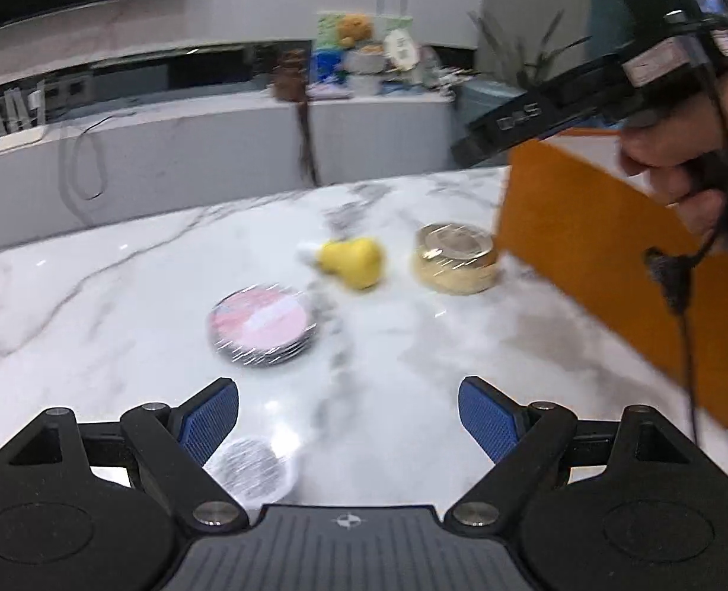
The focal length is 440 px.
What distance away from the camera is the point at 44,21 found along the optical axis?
892mm

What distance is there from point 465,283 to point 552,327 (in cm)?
7.6

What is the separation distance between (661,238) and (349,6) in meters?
1.454

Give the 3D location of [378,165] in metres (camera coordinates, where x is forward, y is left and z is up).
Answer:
(1.457, -0.051, 0.440)

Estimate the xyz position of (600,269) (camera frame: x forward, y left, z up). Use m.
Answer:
(0.312, -0.186, 0.019)

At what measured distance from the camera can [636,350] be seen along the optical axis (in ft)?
0.967

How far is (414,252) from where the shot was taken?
0.355 metres

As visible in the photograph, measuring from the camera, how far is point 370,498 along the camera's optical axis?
196 mm

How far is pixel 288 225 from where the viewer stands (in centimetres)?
40.8

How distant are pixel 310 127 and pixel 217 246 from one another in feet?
3.350

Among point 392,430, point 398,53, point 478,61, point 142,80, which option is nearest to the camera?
point 392,430

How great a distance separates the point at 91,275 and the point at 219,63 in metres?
1.260

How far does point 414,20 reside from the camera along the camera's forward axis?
1.430m

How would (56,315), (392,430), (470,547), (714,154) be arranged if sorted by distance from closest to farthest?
(470,547)
(714,154)
(392,430)
(56,315)

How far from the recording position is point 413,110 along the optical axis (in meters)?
1.388

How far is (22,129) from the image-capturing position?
3.259 ft

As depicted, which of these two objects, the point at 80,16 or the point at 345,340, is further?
the point at 80,16

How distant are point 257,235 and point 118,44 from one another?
3.944ft

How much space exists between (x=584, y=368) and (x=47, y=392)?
1.161 ft

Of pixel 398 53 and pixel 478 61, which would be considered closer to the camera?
pixel 398 53

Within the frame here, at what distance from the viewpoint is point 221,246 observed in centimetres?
37.0

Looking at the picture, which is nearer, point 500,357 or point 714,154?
point 714,154

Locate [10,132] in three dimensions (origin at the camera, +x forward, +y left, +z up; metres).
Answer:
(0.976, 1.100, 0.499)
